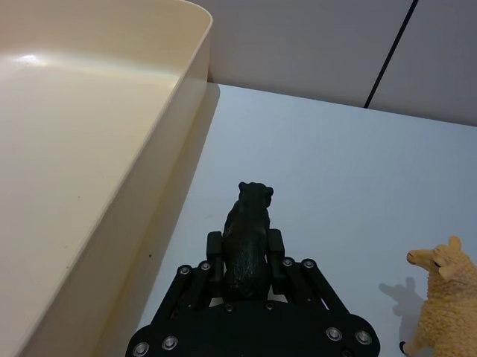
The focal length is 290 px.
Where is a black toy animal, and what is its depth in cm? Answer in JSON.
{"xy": [248, 223], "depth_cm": 16.2}
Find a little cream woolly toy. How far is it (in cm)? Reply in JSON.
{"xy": [441, 301], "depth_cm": 13.8}
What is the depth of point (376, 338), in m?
0.100
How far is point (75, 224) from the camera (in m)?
0.210
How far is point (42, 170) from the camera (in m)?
0.235
